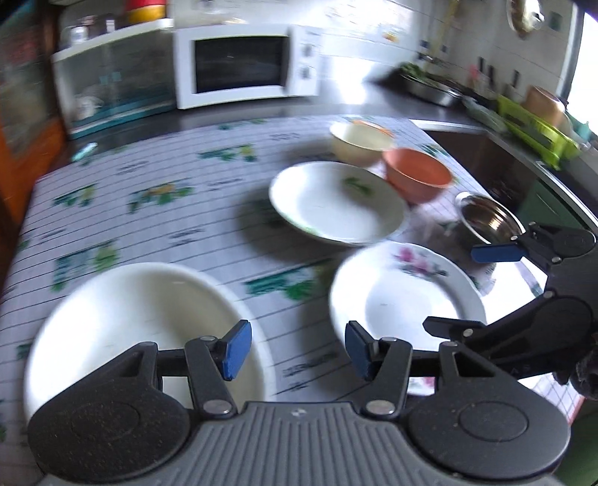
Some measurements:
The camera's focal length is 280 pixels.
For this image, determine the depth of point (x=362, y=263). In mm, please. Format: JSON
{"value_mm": 291}
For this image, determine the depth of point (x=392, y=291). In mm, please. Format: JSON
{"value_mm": 282}
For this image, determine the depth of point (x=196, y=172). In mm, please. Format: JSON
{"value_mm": 421}
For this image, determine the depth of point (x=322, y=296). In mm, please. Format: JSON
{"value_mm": 282}
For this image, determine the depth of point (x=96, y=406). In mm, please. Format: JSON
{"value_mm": 47}
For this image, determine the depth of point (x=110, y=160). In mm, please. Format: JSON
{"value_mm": 419}
